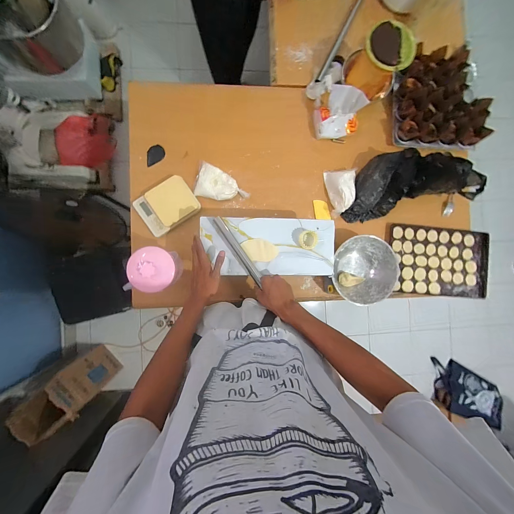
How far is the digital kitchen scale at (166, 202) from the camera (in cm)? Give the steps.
Opposite edges: (143, 221), (190, 189)
Physical size across the line of sight ≈ 18.3 cm
Size in the image = √((190 − 143)² + (221 − 189)²) = 57 px
Focal length ≈ 230 px
Depth = focal length × physical size ÷ size in the image = 230 × 18.3 ÷ 57 = 73.8 cm
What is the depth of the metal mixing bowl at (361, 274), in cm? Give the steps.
Opposite edges: (365, 235), (365, 305)
Physical size across the line of sight ≈ 23.2 cm
Size in the image = 305 − 235 = 70 px
Depth = focal length × physical size ÷ size in the image = 230 × 23.2 ÷ 70 = 76.2 cm
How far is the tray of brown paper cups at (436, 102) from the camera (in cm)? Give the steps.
Opposite edges: (443, 46), (443, 148)
Physical size across the line of sight ≈ 33.8 cm
Size in the image = 148 − 46 = 102 px
Depth = focal length × physical size ÷ size in the image = 230 × 33.8 ÷ 102 = 76.2 cm
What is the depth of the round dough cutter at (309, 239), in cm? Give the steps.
Opposite edges: (298, 239), (318, 239)
Physical size across the line of sight ≈ 5.4 cm
Size in the image = 318 − 298 = 20 px
Depth = focal length × physical size ÷ size in the image = 230 × 5.4 ÷ 20 = 62.1 cm
